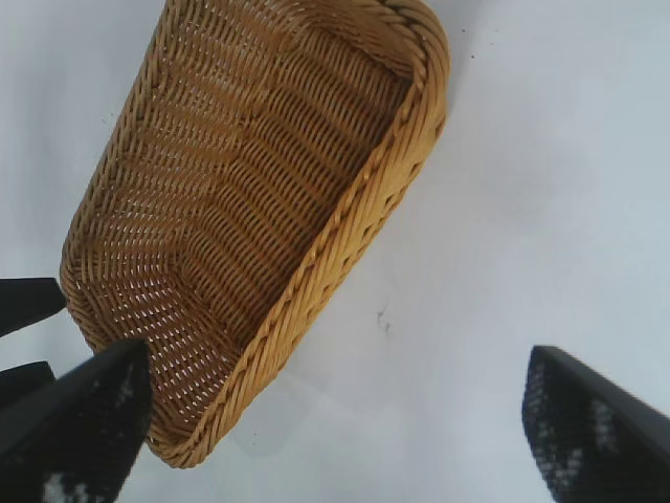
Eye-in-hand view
> Range to the whole basket at pixel (408,157)? Measure in inches. Number only.
9.8
> So how far away from us is the white table at pixel (544,209) in this picture? Measure in inches. Number only.
10.7
> How far back from the lens is the point at (257,318)? Measure in inches. Number only.
14.5
> Checking: how far is the whole basket at pixel (408,157) from the white table at pixel (544,209)? Measure in inches. Number only.
3.1
